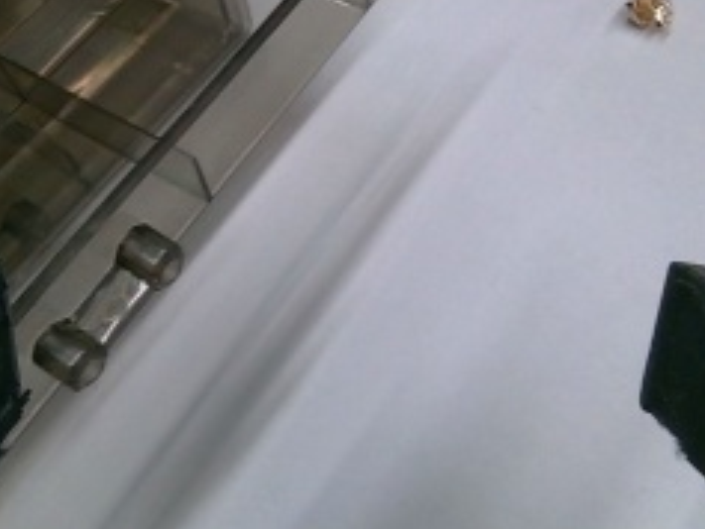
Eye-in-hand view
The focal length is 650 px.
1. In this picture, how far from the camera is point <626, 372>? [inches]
Looks like 6.5 inches.
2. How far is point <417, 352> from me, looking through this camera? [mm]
169 millimetres or so.
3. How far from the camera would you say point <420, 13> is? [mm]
Around 227 millimetres.
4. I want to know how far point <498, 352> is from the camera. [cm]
The camera is 16.8 centimetres from point <498, 352>.
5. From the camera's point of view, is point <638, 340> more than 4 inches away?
Yes.
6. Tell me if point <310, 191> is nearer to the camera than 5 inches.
No.
